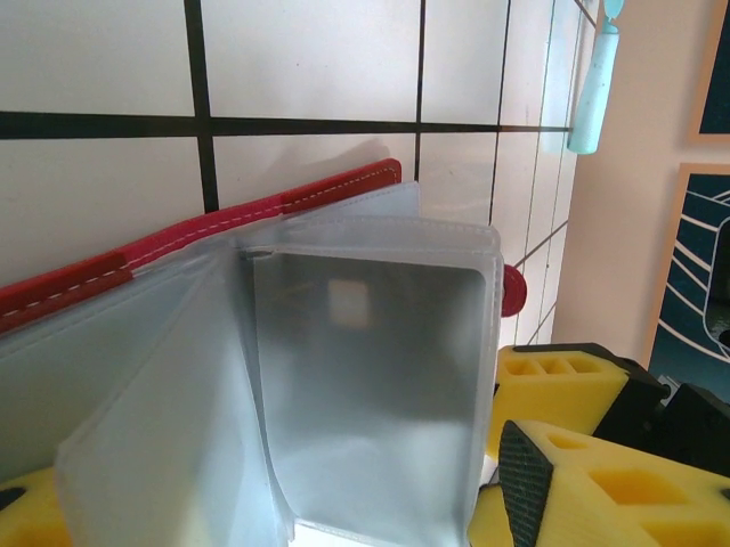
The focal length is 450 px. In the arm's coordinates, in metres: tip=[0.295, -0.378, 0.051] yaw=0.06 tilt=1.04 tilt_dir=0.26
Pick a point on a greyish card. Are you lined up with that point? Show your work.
Greyish card: pixel (365, 388)
Going straight down, the gripper lands at: (307, 416)
Error right in the picture ≈ 0.006 m
Error up in the picture ≈ 0.009 m
Picture right, in the arm's axes = (cos(yaw), sin(yaw)) = (cos(0.06), sin(0.06)) = (0.998, 0.060)
Picture up, in the arm's axes = (-sin(yaw), cos(yaw)) = (-0.060, 0.998)
Move = error right × picture right + error up × picture up = 0.006 × (0.998, 0.060) + 0.009 × (-0.060, 0.998) = (0.005, 0.009) m
Goal = tip + move = (0.295, -0.378) + (0.005, 0.009) = (0.300, -0.369) m
Length of the move = √(0.005² + 0.009²) = 0.010 m
Lined up (within 0.02 m)? 0.010 < 0.02, so yes
